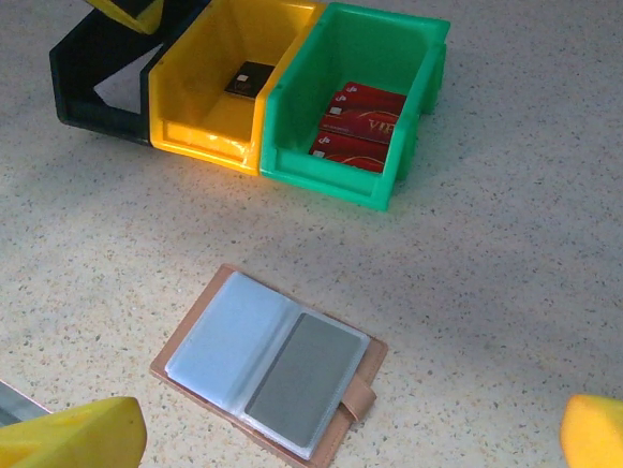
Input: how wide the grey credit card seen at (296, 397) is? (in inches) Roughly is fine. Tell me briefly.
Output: 2 inches wide.
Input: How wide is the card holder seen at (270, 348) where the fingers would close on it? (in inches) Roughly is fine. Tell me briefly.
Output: I'd say 4 inches.
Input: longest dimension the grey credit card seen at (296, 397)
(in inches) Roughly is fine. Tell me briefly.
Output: 3 inches end to end.
